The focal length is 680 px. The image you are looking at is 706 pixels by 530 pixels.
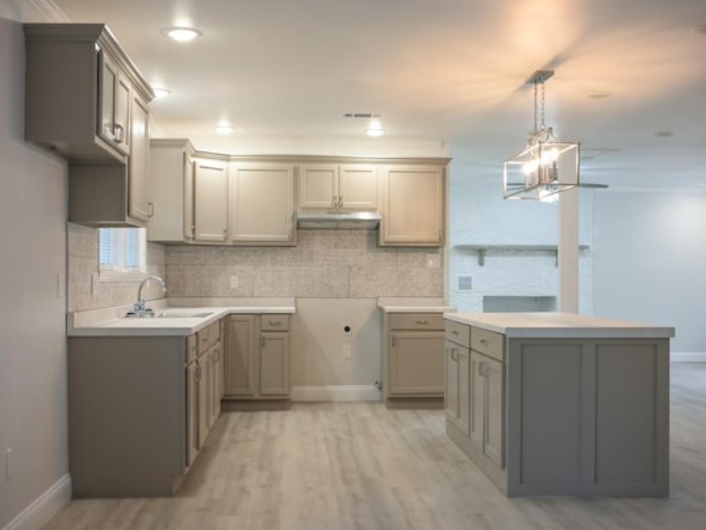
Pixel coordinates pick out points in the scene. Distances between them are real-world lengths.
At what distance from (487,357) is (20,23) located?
2.77m

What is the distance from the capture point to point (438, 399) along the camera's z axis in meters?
5.85

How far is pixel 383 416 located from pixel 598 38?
3336 mm

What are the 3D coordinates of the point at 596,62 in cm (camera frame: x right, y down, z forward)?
(142, -118, 396)

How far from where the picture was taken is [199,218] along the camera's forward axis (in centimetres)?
594

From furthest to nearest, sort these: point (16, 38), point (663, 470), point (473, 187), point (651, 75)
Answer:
1. point (473, 187)
2. point (651, 75)
3. point (663, 470)
4. point (16, 38)

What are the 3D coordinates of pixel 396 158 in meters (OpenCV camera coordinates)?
(0.39, -0.96, 6.14)

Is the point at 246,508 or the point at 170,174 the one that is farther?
the point at 170,174

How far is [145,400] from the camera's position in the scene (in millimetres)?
3509

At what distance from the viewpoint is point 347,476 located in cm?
387

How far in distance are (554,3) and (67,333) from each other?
284cm

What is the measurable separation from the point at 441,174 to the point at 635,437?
10.9ft

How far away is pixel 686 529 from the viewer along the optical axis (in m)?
3.01

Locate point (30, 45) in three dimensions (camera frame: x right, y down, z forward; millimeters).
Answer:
(-1391, -948, 2947)

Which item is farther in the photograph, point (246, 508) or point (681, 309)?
point (681, 309)

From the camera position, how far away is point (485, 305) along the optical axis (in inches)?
372

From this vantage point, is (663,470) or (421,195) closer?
(663,470)

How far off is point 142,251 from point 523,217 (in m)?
5.74

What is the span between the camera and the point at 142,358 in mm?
3518

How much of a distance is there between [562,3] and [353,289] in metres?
3.68

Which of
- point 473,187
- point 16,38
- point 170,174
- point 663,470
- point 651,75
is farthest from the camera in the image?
point 473,187

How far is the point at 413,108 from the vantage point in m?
5.07

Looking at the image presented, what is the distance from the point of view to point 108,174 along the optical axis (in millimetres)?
3473
